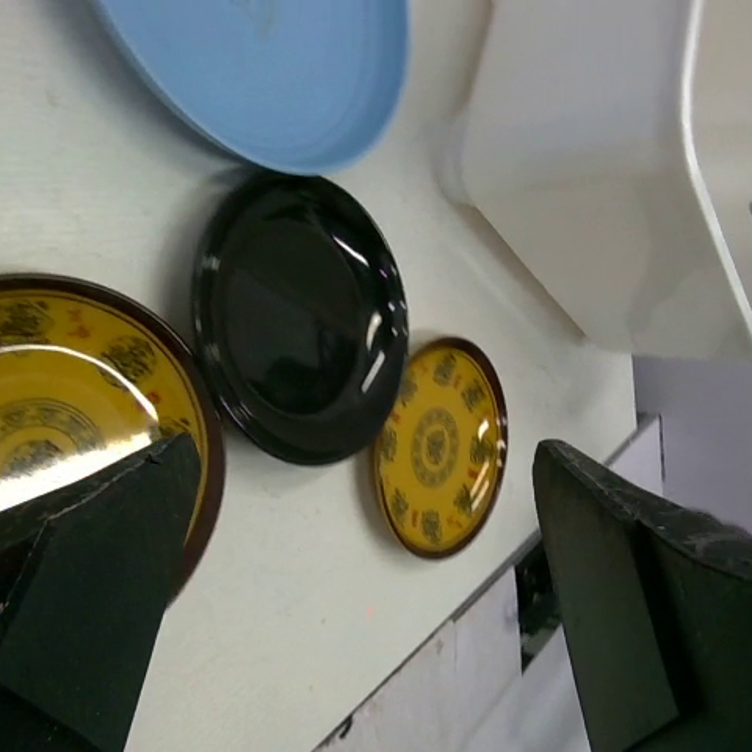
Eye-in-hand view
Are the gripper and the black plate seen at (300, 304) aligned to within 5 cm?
No.

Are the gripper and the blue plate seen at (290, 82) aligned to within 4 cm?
No.

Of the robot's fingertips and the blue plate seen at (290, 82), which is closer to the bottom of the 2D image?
The robot's fingertips.

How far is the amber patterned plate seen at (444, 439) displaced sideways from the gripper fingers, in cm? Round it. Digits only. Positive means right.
5

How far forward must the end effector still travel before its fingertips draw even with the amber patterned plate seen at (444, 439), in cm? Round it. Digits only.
16

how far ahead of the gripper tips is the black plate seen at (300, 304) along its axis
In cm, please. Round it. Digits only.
16

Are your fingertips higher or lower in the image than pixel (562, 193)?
Lower.

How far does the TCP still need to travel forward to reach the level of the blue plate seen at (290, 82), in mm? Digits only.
241

